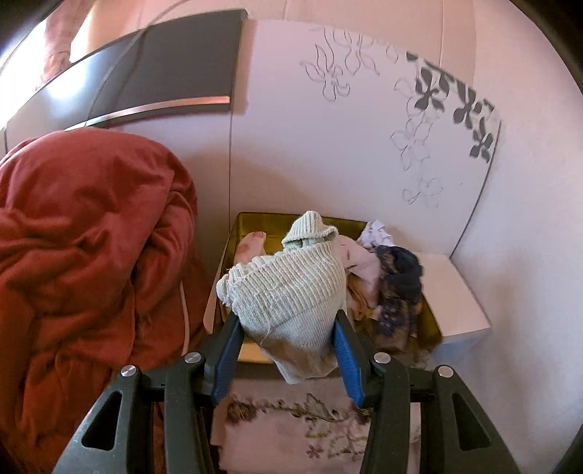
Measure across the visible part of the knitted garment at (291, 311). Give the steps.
Actual size ≈ 5.7 cm
Opposite edges: (254, 341), (344, 270)
Size in pixels = sqrt((344 - 254)^2 + (341 - 270)^2) = 115 px
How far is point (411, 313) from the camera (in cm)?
23.1
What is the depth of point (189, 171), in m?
0.357
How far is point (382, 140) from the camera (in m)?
0.324
